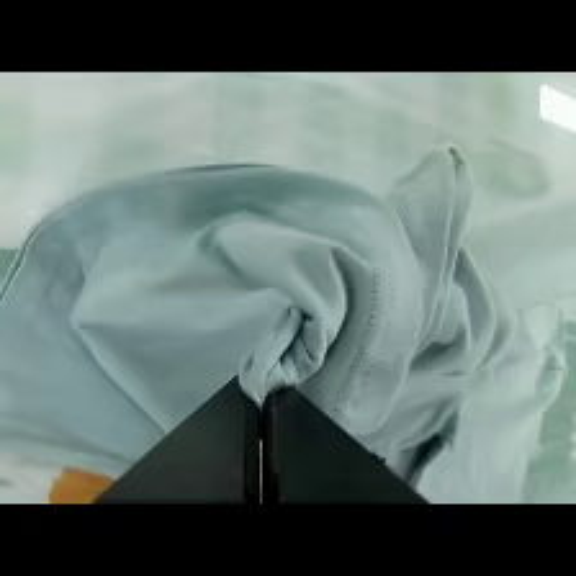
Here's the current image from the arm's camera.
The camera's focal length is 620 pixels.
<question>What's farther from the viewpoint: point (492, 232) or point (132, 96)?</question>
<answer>point (492, 232)</answer>
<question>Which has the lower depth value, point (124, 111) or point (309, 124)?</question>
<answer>point (124, 111)</answer>
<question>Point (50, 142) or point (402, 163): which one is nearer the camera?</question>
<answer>point (50, 142)</answer>
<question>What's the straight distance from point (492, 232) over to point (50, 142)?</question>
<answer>429 mm</answer>
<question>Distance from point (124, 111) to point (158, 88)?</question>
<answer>30 mm</answer>
